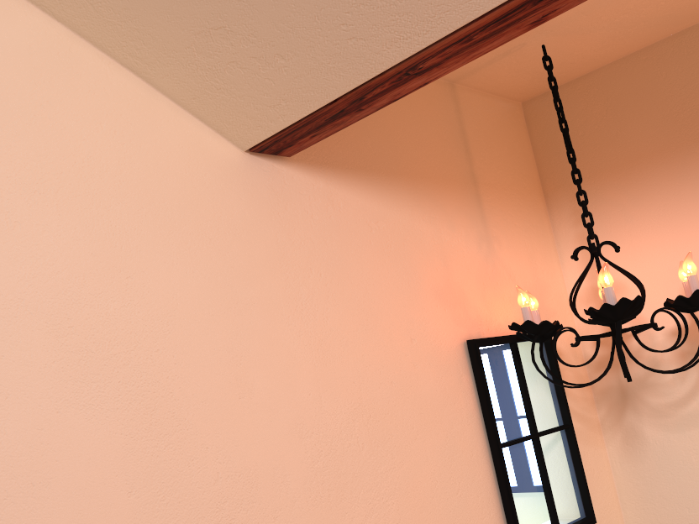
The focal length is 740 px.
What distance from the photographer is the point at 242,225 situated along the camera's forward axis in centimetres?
172

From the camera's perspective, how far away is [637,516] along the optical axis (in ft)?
8.15

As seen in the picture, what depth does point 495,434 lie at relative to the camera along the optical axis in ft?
6.94

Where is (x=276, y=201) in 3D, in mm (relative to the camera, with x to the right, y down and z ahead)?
(-176, -147, 1821)

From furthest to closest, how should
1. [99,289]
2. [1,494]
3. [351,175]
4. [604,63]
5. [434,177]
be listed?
[604,63]
[434,177]
[351,175]
[99,289]
[1,494]

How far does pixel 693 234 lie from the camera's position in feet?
7.70

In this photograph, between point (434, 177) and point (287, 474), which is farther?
point (434, 177)

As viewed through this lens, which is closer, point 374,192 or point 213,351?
point 213,351

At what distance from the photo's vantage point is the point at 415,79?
5.03 feet

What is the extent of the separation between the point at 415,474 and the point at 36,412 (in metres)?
0.97

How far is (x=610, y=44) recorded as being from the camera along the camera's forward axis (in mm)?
2427

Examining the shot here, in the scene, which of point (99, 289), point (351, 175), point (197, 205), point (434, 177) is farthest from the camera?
point (434, 177)

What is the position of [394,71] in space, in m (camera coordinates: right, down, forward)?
(0.09, -0.37, 1.48)

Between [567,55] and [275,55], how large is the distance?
4.31 ft

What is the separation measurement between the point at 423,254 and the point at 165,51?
36.4 inches

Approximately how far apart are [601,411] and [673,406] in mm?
254

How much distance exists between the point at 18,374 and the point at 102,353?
0.51 ft

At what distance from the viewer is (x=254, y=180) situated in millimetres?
1792

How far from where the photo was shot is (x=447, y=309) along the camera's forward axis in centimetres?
215

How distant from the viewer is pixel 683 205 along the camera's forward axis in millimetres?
2371

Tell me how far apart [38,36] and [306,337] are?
0.85 m

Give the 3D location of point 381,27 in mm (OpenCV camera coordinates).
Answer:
(58, -431, 1391)
